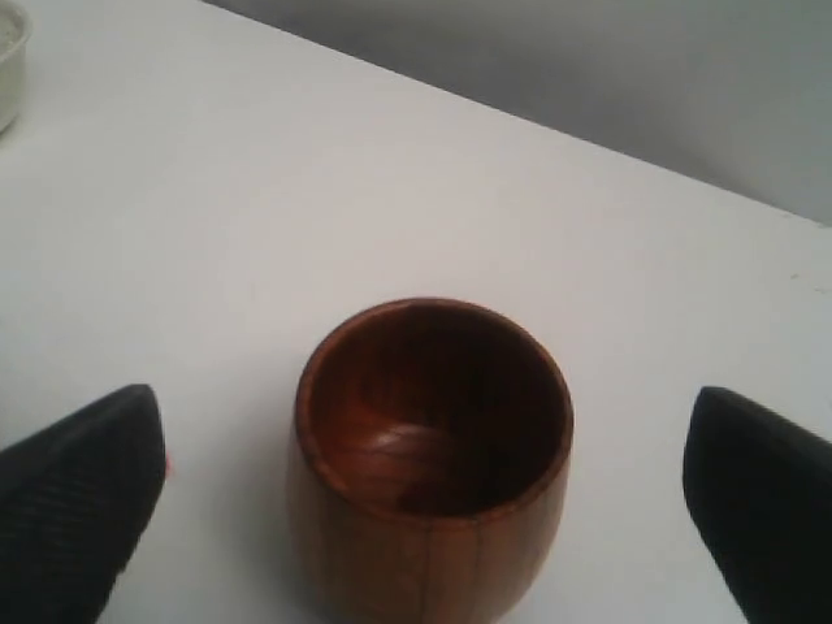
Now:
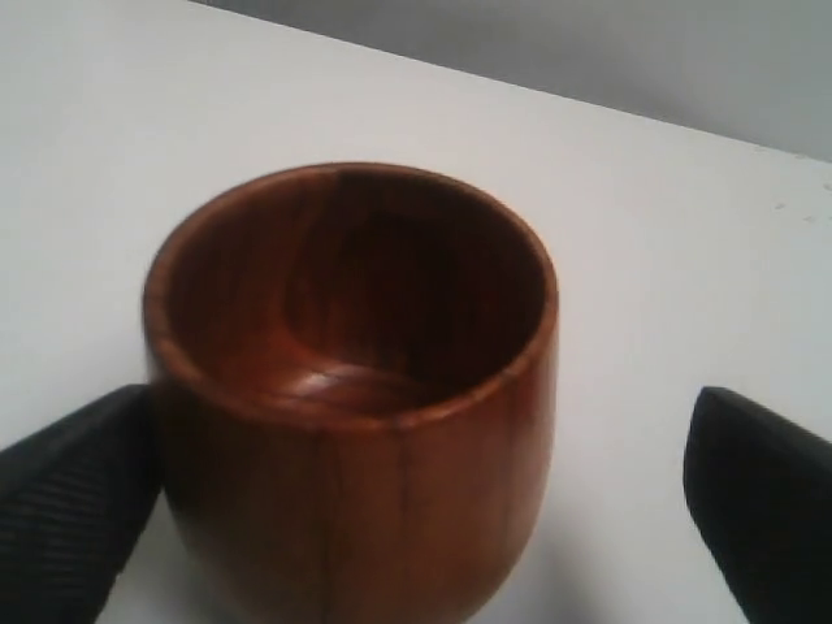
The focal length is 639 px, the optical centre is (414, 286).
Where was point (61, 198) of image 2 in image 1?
[185, 240]
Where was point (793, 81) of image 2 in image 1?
[824, 155]
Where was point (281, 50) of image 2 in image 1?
[359, 89]
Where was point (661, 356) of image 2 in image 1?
[672, 416]
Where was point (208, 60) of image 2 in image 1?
[296, 99]
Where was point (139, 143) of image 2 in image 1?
[243, 187]
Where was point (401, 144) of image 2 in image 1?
[463, 195]
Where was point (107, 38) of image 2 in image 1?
[208, 73]
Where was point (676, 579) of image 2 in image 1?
[663, 606]
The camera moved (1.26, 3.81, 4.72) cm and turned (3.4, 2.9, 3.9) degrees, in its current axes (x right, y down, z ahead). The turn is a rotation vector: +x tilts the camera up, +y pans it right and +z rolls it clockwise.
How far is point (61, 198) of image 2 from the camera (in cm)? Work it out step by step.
Same point in image 1: (185, 240)
Lens distortion: small
Without the rotation = (185, 240) rotated by (-3.4, -2.9, -3.9) degrees = (147, 295)
Shift in y = 295 − 198 = 97 px
Pixels from centre = 295 − 286 = 9 px
Depth = (focal length × move down − pixels from centre × move ahead) ÷ shift = (639 × 3.81 − 9 × 4.72) ÷ 97 = (2434.59 − 42.48) ÷ 97 = 2392.11 ÷ 97 = 24.7 cm
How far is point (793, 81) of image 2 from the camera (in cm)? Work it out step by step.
Same point in image 1: (824, 155)
Lens distortion: small
Without the rotation = (824, 155) rotated by (-3.4, -2.9, -3.9) degrees = (767, 172)
Shift in y = 172 − 81 = 91 px
Pixels from centre = 172 − 286 = -114 px
Depth = (focal length × move down − pixels from centre × move ahead) ÷ shift = (639 × 3.81 − (-114) × 4.72) ÷ 91 = (2434.59 − (-538.08)) ÷ 91 = 2972.67 ÷ 91 = 32.7 cm
